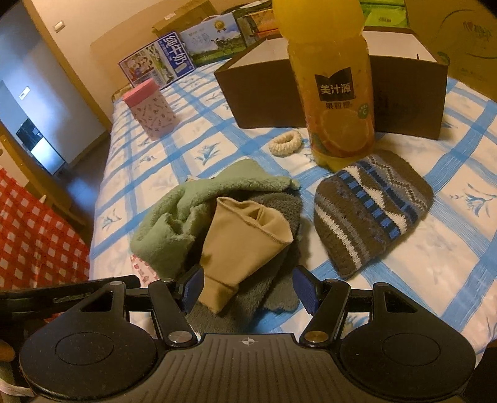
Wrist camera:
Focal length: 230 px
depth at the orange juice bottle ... 19.0 centimetres
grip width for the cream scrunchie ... 5.1 centimetres
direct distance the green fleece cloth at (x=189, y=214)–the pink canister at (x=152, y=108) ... 37.7 centimetres
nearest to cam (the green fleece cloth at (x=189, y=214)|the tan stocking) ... the tan stocking
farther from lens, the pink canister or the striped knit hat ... the pink canister
